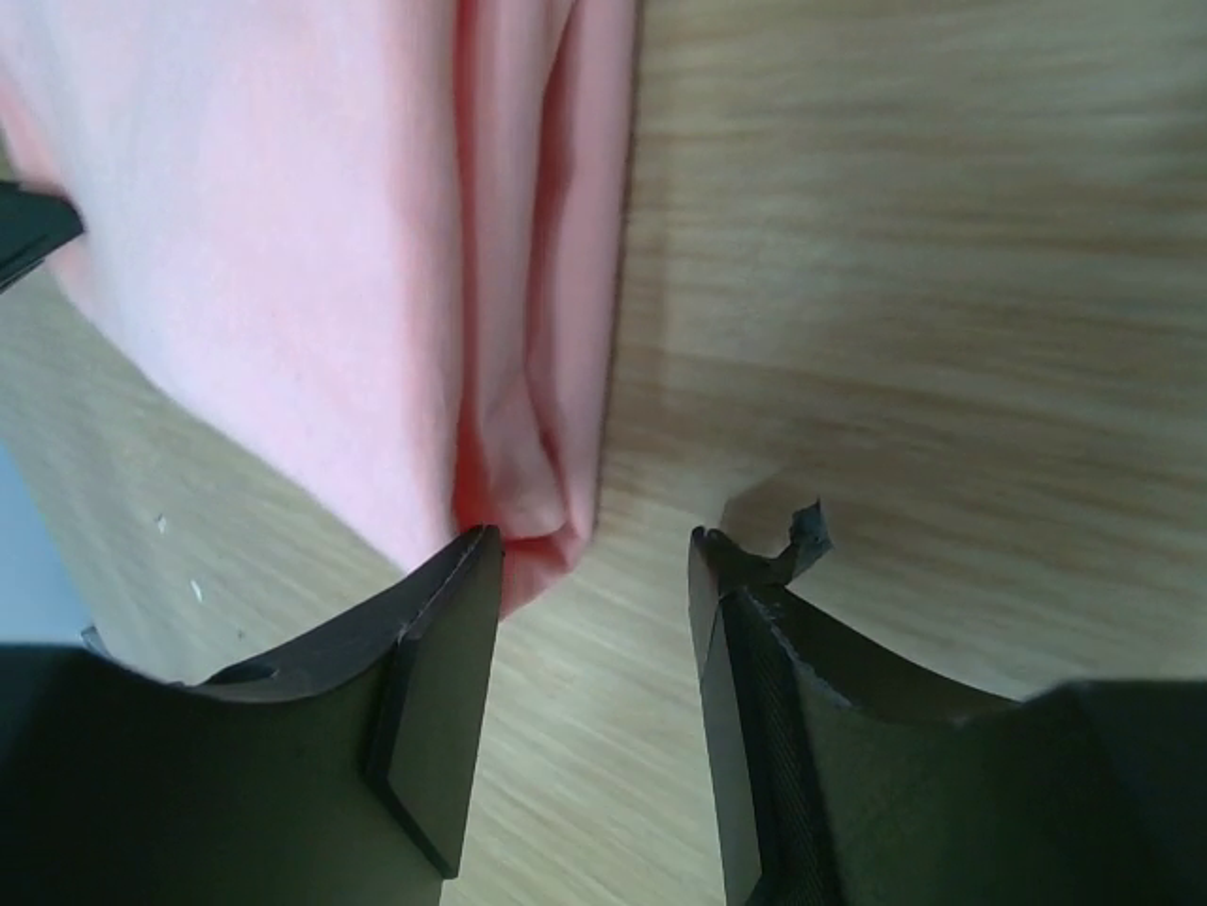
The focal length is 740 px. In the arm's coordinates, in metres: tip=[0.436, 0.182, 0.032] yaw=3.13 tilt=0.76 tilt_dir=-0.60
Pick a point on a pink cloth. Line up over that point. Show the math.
Pink cloth: at (349, 206)
Spot straight below the gripper: (641, 506)
Error right in the image: about -0.055 m
Error up in the image: about 0.060 m
Image right, in the arm's axes = (cos(yaw), sin(yaw)) = (cos(3.13), sin(3.13)) = (-1.000, 0.012)
Image up, in the arm's axes = (-sin(yaw), cos(yaw)) = (-0.012, -1.000)
Move = error right * image right + error up * image up = -0.055 * (-1.000, 0.012) + 0.060 * (-0.012, -1.000) = (0.054, -0.061) m
New position = tip + move = (0.436, 0.182) + (0.054, -0.061) = (0.490, 0.121) m
Distance to move = sqrt(0.054^2 + (-0.061)^2) = 0.081 m
Lined up before the move (within 0.02 m)? 0.081 >= 0.02, so no
